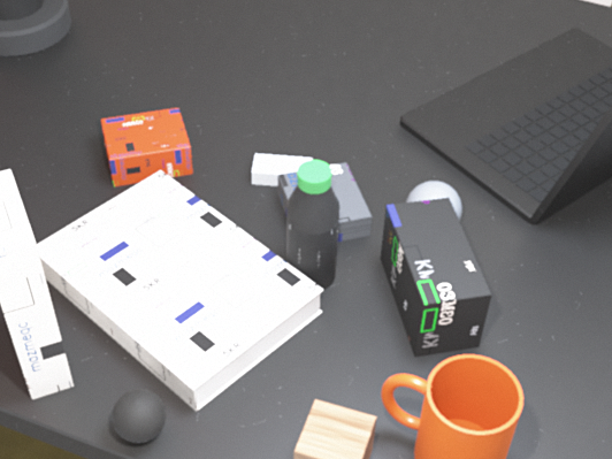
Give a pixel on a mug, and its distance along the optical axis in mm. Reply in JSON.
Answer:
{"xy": [468, 406], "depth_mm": 799}

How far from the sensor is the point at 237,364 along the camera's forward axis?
835 millimetres

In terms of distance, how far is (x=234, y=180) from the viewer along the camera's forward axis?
1.028 meters

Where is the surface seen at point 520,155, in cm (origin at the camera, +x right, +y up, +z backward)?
(23.4, 8.1, -104.6)

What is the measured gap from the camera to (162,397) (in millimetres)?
830

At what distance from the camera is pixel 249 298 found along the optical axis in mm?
869

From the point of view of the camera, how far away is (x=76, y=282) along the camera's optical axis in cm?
87.8

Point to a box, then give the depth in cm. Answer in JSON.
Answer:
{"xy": [20, 281], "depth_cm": 72.8}

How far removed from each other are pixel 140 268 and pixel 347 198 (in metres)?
0.220

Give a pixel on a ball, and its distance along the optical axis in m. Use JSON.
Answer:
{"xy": [138, 415], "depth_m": 0.769}

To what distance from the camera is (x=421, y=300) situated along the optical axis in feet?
2.679

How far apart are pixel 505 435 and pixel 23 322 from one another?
38.3 centimetres

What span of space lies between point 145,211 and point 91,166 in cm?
12.7

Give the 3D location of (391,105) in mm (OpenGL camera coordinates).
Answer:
(100, 145, -1125)

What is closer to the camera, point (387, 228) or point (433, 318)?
point (433, 318)

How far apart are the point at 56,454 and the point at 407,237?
3.075 feet

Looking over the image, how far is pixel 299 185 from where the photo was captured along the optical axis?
841mm

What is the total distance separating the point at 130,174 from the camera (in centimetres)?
100.9
